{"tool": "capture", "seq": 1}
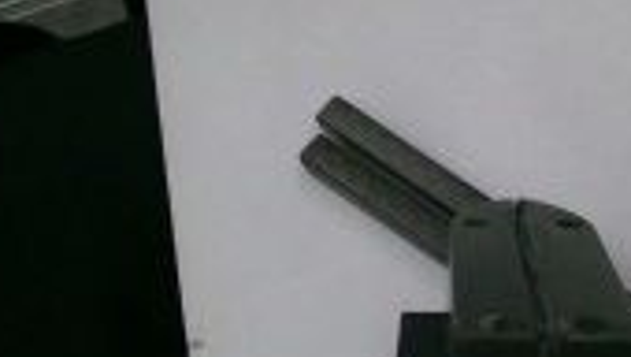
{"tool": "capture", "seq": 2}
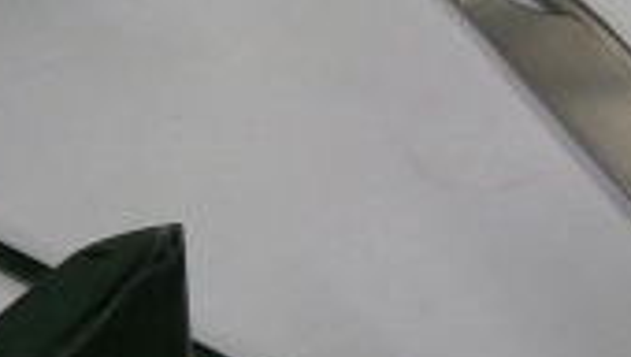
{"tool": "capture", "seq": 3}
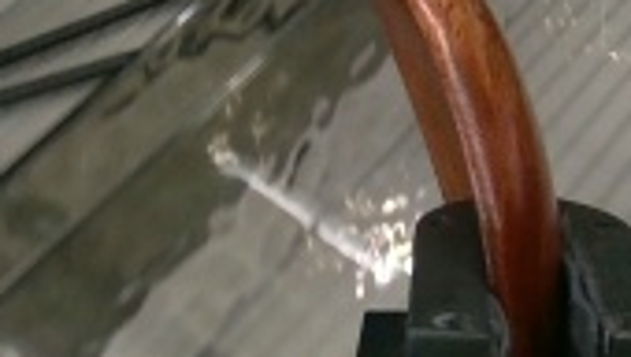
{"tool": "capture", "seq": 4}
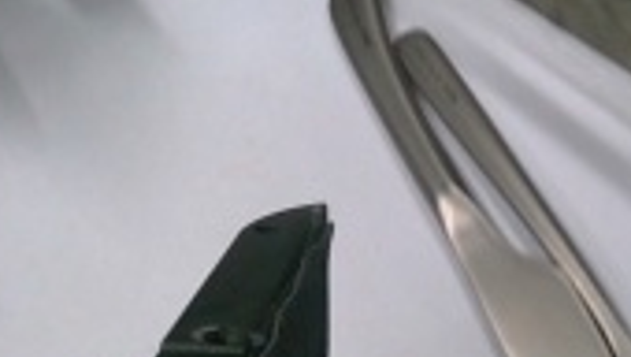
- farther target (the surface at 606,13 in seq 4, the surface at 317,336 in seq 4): The surface at 606,13 in seq 4
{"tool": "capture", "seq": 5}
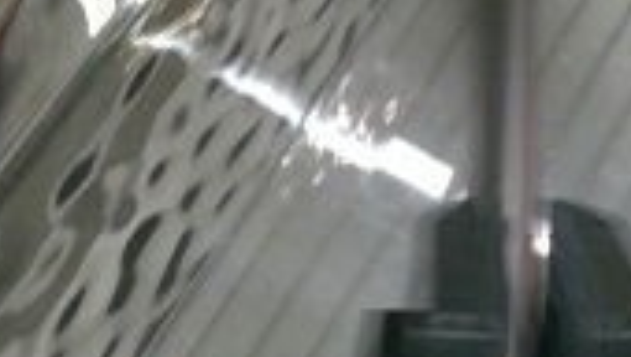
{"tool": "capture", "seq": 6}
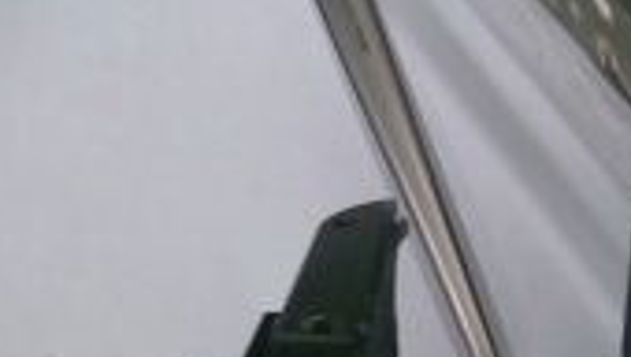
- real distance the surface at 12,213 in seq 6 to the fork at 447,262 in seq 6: 0.101 m
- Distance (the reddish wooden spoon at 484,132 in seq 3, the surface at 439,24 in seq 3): 0.014 m
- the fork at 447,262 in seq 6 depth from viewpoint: 0.163 m
